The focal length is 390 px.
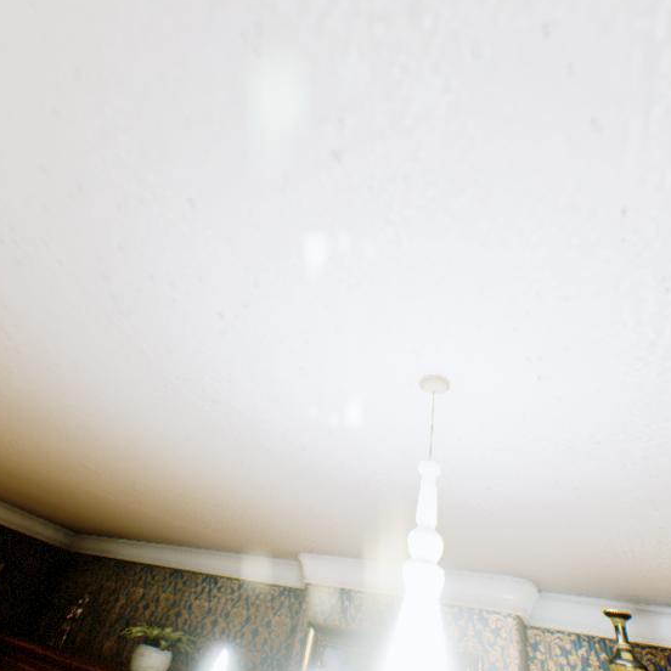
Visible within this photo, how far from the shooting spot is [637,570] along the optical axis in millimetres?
2212

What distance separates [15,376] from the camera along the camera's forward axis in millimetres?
2051

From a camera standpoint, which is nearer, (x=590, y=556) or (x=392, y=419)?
(x=392, y=419)

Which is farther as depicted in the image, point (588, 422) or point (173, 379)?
point (173, 379)

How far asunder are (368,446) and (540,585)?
215 centimetres

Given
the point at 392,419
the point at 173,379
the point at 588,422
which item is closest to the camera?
the point at 588,422

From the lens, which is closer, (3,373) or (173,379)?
(173,379)

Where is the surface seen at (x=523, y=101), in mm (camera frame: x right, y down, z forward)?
(337, -419, 706)

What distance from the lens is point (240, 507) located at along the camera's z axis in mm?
2963

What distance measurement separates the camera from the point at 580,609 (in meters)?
2.78

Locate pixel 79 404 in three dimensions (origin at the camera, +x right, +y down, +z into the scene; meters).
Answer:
(-1.41, 0.38, 2.14)

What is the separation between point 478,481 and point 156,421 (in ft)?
5.52

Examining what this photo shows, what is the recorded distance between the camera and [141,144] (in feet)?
3.04

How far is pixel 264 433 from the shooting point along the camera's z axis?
192cm

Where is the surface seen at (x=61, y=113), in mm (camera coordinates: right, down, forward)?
(-634, -512, 916)

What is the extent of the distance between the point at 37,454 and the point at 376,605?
2974mm

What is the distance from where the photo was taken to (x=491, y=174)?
81 centimetres

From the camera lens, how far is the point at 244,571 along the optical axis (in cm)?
417

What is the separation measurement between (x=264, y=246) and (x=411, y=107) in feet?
1.65

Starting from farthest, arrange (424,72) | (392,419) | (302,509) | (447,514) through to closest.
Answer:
1. (302,509)
2. (447,514)
3. (392,419)
4. (424,72)

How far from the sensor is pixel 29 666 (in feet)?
11.9

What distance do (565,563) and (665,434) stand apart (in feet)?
5.14

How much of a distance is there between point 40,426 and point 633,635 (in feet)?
13.9
